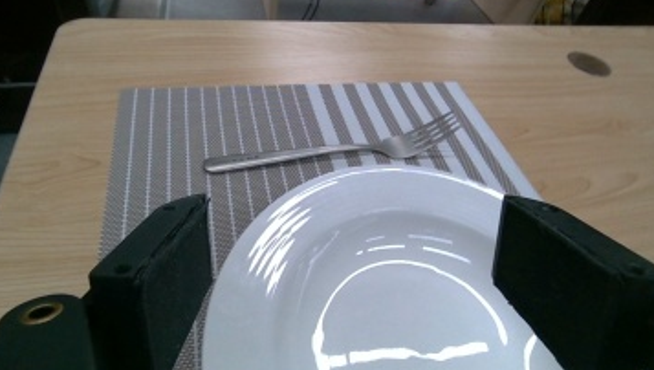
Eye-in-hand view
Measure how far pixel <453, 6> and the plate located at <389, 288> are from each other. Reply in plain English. Straight line: 89.7 inches.
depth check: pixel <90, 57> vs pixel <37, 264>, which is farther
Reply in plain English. My answer is pixel <90, 57>.
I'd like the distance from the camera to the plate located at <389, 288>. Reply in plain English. Looks like 8.7 inches.
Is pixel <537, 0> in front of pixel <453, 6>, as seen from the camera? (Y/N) Y
